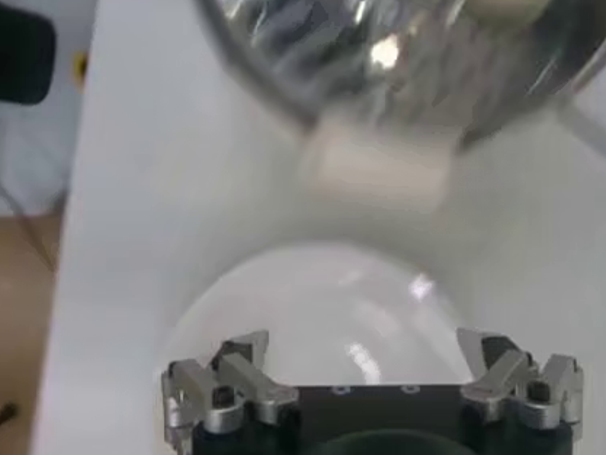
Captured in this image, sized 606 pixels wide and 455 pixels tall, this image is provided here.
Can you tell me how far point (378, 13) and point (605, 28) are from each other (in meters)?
0.150

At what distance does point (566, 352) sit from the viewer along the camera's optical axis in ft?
1.627

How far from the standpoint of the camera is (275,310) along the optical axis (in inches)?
18.09

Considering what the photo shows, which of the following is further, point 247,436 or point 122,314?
point 122,314

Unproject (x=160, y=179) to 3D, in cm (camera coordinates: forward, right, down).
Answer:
(46.1, -13.2, -4.5)

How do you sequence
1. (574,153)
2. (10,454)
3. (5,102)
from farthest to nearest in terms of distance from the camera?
(10,454), (5,102), (574,153)

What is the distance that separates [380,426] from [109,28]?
0.449 metres

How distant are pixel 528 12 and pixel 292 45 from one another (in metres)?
0.169

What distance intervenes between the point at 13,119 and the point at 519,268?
90.4 centimetres

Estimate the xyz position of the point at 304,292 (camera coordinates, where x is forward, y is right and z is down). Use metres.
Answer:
(0.461, 0.002, 0.063)

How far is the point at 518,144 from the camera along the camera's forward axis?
49.4 centimetres

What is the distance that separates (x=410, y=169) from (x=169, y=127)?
0.269 metres

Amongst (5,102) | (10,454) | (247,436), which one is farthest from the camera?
(10,454)

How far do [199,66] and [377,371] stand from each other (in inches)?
13.52

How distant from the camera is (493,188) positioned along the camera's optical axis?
1.610ft

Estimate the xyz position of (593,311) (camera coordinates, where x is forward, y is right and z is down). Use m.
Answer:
(0.499, 0.320, 0.093)

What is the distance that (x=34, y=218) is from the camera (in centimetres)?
114.4

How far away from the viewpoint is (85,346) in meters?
0.453

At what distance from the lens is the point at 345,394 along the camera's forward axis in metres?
0.159

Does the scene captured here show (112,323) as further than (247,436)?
Yes

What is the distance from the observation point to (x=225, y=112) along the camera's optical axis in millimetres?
468

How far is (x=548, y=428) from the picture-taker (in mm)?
138
